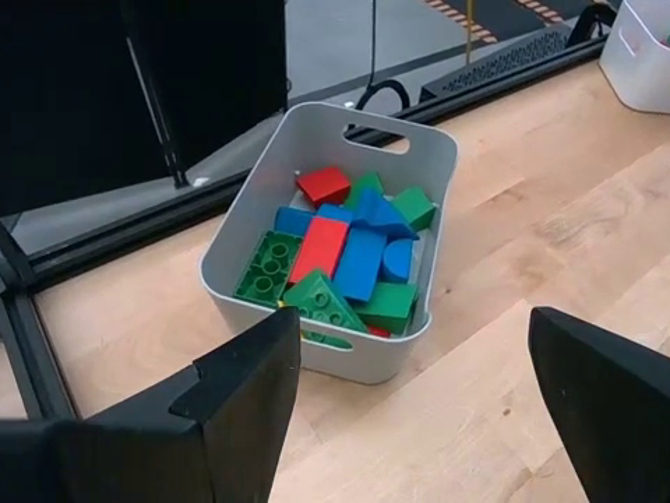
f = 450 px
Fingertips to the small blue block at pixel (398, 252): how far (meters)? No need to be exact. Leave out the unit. 0.24
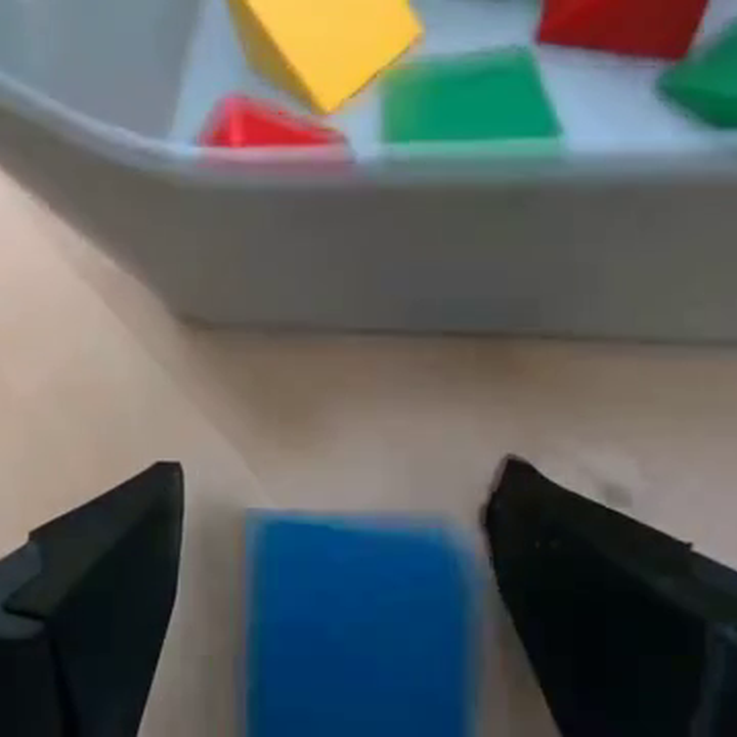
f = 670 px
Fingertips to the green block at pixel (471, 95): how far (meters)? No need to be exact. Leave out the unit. 0.08
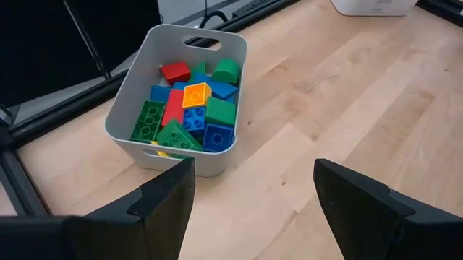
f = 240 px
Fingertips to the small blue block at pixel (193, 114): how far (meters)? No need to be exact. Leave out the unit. 0.21
